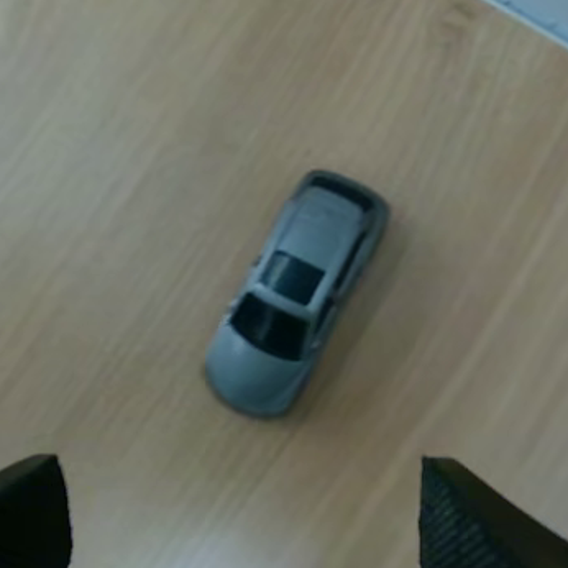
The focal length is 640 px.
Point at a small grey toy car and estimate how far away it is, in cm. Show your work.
Position in the image: (274, 327)
Edge pixels: (235, 408), (352, 180)
Size in pixels = √((352 - 235)² + (408 - 180)²) = 256 px
Actual size ≈ 6.5 cm
Distance = focal length × actual size / size in pixels = 640 × 6.5 / 256 = 16.2 cm
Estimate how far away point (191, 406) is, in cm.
17.6
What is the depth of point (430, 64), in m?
0.18
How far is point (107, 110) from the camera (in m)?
0.18
